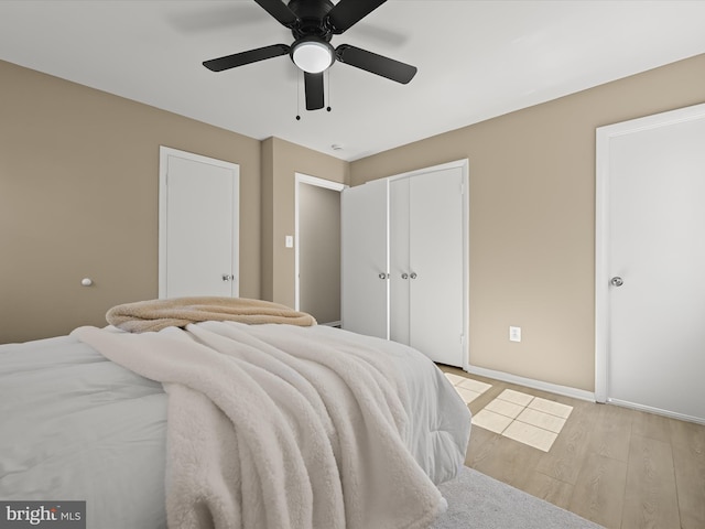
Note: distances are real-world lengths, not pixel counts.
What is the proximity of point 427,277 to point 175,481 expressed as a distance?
3.15 metres

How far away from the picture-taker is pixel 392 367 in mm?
1118

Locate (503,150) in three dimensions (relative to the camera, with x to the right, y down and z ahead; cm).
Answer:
(141, -106, 304)

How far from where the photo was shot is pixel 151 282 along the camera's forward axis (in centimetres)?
290

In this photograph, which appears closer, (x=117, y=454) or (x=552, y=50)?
(x=117, y=454)

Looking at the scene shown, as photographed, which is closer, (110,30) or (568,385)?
(110,30)

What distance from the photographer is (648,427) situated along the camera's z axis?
2115 mm

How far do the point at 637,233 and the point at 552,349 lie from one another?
1.09m

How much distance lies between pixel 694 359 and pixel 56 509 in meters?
3.23

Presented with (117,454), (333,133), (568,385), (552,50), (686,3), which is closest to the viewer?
(117,454)

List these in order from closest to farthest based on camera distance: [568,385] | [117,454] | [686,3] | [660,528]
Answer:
[117,454] < [660,528] < [686,3] < [568,385]

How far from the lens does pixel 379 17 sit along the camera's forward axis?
1.87 meters

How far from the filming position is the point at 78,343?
136 centimetres

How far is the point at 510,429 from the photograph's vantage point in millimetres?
2119

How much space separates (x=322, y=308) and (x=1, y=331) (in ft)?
11.4

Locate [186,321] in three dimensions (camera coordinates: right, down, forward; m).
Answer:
(-0.74, 0.25, 1.46)

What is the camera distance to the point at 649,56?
221cm

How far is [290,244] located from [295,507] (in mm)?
3186

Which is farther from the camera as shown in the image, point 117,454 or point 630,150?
point 630,150

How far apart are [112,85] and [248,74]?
1122 millimetres

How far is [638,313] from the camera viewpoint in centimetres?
237

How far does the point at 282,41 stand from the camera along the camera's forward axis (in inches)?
82.8

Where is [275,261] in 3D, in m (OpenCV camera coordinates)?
(-0.85, -0.03, 3.60)
